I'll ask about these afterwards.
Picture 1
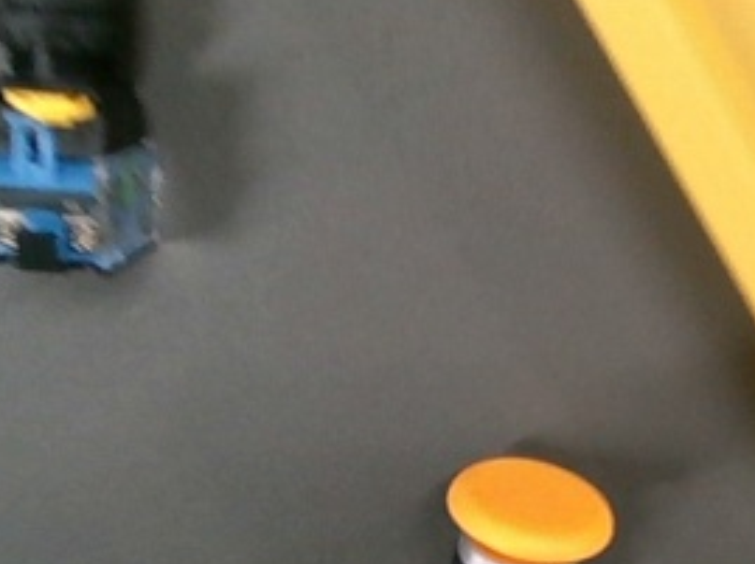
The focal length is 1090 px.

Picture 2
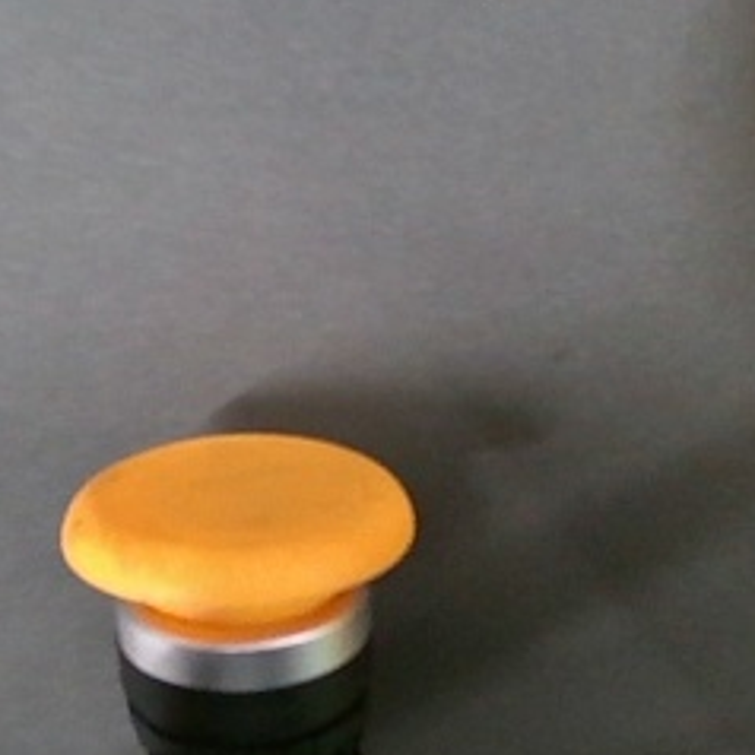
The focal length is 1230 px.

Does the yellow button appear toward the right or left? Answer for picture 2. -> left
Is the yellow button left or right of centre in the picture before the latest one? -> right
